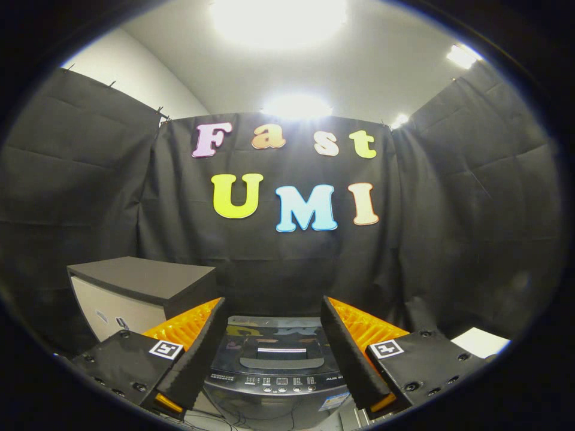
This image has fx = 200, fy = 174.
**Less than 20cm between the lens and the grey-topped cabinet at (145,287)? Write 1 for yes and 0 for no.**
0

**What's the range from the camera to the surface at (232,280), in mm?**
Close to 1044mm.

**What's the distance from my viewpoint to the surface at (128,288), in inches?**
Roughly 10.6in.

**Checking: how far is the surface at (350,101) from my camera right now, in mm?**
Approximately 2258mm.

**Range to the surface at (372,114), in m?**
Depth: 2.441m.

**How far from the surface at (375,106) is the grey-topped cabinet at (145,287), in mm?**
Approximately 3238mm.

